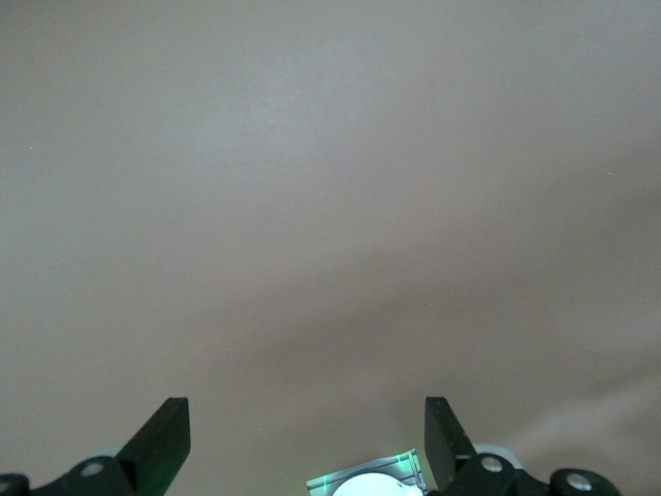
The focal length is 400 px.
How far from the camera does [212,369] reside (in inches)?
24.67

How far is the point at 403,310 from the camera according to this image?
629 millimetres

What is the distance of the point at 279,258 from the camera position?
600 millimetres

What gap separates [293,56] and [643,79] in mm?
513

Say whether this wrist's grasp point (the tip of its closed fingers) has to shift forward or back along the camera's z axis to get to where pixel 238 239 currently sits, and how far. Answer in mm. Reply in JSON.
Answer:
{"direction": "forward", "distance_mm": 425}

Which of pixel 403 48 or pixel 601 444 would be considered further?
pixel 601 444

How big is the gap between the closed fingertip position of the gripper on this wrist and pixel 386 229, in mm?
458

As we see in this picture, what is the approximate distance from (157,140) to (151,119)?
28mm

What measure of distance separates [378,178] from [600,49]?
0.37 meters

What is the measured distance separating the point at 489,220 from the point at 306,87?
334mm

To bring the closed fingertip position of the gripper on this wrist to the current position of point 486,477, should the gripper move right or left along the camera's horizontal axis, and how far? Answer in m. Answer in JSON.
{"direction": "right", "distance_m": 0.048}

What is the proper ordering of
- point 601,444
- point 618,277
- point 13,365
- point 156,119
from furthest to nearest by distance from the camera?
1. point 601,444
2. point 618,277
3. point 13,365
4. point 156,119

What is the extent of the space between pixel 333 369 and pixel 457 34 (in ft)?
1.73

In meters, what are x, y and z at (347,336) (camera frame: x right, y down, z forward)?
(0.022, 0.132, 0.631)

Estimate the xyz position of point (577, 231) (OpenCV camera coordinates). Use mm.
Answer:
(383, -32, 624)

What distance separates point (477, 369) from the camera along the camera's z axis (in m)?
0.66

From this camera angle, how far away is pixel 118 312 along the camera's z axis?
599mm

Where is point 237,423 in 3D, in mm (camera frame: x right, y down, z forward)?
(-157, 278, 648)

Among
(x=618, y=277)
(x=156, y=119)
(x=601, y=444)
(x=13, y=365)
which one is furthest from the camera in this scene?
(x=601, y=444)

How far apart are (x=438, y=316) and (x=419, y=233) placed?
0.14 m

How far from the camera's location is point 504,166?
1.956 ft

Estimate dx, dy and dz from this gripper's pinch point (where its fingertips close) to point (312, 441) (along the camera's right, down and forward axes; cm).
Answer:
(-2.5, 25.3, 50.0)

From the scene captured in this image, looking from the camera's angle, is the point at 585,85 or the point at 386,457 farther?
the point at 386,457

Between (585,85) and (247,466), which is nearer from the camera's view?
(585,85)

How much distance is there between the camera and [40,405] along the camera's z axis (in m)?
0.62

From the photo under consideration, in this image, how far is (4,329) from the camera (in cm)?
59.1

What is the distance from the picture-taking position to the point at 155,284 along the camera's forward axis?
594 millimetres
